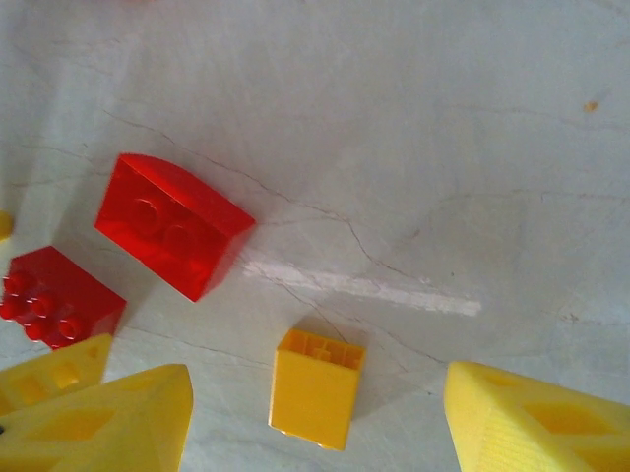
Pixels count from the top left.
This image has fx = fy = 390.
Query: If the wrist rolled 180 degrees so the camera is upside down, would the red lego near x=160, y=213 show up to the left or right of the yellow lego near x=316, y=368?
Result: Right.
Query: Treating the image as a 2D array with row 0 at the bottom, is the red lego near x=160, y=213 in a higher-numbered row than the yellow lego near x=316, y=368?
Result: Yes.
Query: To centre the red lego near x=160, y=213 by trimming the frame, which side should I trim, right or left?
Result: Right.
Query: If this photo were turned upside down, which would then appear lower in it: the yellow lego near x=316, y=368 or the red lego near x=160, y=213?
Result: The red lego.
